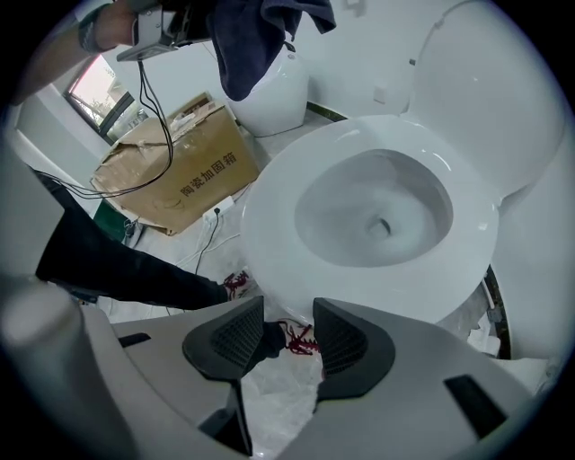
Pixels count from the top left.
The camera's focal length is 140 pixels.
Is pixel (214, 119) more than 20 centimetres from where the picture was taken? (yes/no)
yes
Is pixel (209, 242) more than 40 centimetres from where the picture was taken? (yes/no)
yes
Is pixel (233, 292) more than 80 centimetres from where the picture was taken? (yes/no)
no
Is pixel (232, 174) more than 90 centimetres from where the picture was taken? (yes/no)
no
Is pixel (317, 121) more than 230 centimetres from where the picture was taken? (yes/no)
no
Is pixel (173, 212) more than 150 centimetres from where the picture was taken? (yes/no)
no
